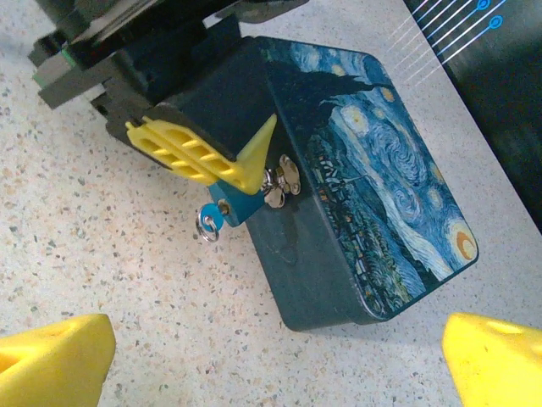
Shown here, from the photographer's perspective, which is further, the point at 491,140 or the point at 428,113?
the point at 491,140

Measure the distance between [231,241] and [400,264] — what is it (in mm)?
104

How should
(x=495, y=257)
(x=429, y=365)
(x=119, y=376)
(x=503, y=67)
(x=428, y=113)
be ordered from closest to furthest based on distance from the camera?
(x=119, y=376)
(x=429, y=365)
(x=495, y=257)
(x=428, y=113)
(x=503, y=67)

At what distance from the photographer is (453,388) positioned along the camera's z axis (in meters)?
0.269

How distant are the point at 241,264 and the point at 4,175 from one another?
13.6cm

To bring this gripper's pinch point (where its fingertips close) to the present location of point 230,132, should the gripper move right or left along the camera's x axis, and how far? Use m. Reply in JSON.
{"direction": "left", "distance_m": 0.018}

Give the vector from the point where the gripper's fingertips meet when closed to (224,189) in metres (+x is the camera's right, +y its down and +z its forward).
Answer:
(-0.024, -0.043, 0.068)

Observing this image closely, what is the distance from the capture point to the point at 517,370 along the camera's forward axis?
66 mm

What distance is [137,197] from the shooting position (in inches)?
7.77

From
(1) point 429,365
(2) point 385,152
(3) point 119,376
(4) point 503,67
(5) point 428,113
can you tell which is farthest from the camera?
(4) point 503,67

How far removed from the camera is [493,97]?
0.519 meters

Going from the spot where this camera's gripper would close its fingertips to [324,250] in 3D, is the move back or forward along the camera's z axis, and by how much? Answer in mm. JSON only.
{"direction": "forward", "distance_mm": 74}

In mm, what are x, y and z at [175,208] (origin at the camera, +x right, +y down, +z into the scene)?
(-60, 1, 207)

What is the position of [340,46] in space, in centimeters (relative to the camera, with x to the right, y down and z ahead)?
(8.2, -19.4, 39.7)

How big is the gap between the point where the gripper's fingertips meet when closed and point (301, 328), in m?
0.120

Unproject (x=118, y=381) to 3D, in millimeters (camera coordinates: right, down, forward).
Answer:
(-74, 83, 157)

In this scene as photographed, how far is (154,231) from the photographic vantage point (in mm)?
195

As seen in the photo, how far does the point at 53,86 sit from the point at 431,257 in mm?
210

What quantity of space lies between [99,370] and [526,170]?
1.998 feet

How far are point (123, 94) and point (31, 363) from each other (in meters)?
0.088

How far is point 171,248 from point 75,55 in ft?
0.371

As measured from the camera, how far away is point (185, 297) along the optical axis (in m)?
0.189

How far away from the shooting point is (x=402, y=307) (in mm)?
168

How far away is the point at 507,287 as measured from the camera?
0.378m

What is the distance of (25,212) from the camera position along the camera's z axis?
16.5cm

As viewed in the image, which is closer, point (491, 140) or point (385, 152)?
point (385, 152)

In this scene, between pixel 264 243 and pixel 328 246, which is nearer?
pixel 328 246
